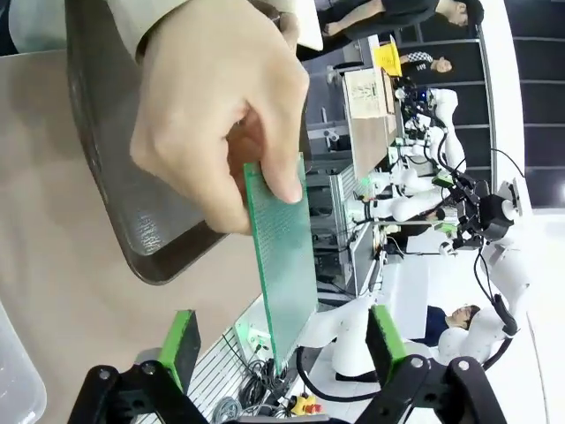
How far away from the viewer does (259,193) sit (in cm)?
17.7

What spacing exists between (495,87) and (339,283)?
4.470 metres

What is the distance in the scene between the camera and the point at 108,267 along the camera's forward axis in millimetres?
425

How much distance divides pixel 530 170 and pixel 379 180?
383.9 centimetres

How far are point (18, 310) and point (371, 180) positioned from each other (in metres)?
2.633

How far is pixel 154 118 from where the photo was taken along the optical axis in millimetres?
133

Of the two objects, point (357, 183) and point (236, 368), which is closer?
point (236, 368)

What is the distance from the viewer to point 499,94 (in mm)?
4172

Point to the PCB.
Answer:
(285,265)

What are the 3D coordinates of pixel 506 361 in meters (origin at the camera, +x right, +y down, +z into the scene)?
(2.217, 1.446, 2.372)

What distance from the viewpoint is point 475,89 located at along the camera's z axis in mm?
4350

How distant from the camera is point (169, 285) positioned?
0.535m

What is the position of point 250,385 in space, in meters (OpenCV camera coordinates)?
(-0.108, 0.561, 0.951)

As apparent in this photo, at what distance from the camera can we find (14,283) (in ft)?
0.940

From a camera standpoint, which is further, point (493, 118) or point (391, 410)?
point (493, 118)

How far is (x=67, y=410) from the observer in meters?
0.322

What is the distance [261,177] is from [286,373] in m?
1.197

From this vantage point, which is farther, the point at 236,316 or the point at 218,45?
the point at 236,316
